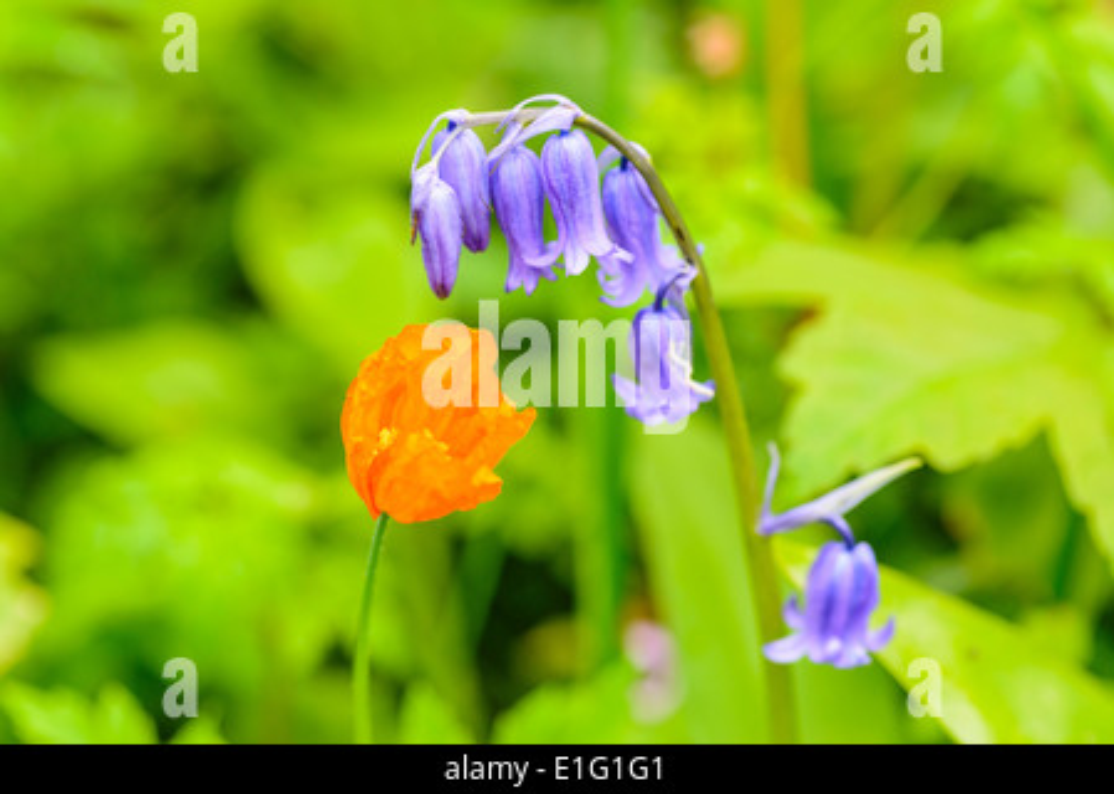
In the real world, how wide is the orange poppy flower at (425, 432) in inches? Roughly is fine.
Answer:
Approximately 1 inch.
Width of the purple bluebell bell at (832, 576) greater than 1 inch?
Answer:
no
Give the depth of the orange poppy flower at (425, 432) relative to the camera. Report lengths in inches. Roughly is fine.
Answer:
Close to 9 inches.
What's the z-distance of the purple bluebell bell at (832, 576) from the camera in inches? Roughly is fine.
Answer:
The camera is 9 inches from the purple bluebell bell at (832, 576).
